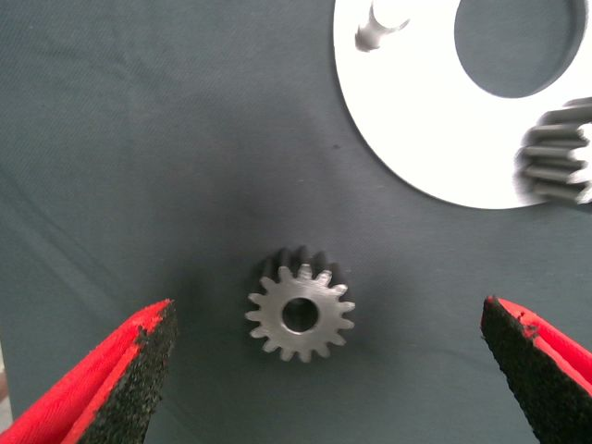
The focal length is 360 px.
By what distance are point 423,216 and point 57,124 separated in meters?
0.159

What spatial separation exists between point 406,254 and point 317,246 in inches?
1.58

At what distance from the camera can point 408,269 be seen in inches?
6.36

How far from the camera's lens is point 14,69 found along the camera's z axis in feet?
0.459

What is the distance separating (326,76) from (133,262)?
0.116 m

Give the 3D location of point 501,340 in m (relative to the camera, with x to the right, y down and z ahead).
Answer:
(0.051, 0.028, 0.089)

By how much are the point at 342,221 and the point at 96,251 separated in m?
0.111

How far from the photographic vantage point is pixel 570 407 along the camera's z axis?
67 millimetres

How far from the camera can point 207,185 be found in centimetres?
15.1

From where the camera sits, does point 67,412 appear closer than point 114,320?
Yes

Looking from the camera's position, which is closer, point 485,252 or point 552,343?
point 552,343

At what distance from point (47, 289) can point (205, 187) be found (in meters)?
0.091

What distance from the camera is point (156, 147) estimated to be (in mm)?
147

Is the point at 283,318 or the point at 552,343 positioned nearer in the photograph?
the point at 552,343

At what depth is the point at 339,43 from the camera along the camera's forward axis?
133 mm

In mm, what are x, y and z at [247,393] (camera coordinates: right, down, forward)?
(-26, 83, 178)

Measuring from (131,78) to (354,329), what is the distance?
0.145 meters

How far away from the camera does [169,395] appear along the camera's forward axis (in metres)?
0.179

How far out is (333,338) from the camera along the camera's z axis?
145 millimetres

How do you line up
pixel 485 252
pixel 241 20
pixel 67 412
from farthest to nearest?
pixel 485 252, pixel 241 20, pixel 67 412

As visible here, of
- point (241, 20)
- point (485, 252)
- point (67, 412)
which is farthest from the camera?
point (485, 252)

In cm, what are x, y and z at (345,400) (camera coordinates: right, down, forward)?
(2.3, 8.7, 17.9)

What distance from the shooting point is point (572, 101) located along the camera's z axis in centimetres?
13.8
